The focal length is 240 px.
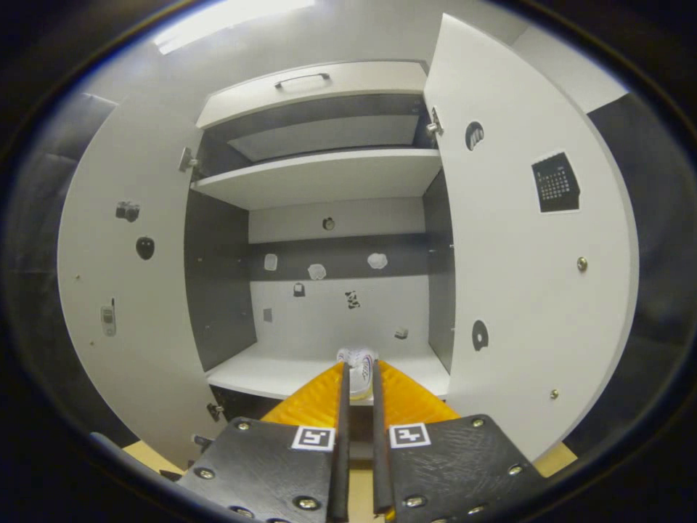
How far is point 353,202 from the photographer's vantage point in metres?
0.609

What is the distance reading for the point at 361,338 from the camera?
58.4cm

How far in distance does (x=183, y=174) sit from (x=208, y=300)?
0.974 ft

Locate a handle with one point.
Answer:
(302, 80)

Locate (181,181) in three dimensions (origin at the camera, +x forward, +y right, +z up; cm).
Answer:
(33.0, -31.2, 17.1)

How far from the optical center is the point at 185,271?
0.363 meters

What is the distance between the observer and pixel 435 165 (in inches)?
14.26

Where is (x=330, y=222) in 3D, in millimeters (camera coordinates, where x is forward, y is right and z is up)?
(612, -48, 117)

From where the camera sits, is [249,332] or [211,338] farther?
[249,332]

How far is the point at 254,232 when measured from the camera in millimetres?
631

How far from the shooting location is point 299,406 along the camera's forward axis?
0.087m

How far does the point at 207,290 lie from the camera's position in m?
0.431

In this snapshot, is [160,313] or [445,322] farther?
[445,322]

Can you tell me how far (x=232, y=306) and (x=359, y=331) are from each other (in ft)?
1.103

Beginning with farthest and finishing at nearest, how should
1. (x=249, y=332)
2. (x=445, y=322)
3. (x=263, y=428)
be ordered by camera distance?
(x=249, y=332), (x=445, y=322), (x=263, y=428)

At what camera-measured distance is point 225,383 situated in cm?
34.7

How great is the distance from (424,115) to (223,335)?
0.718m

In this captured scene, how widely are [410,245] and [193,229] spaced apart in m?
0.511
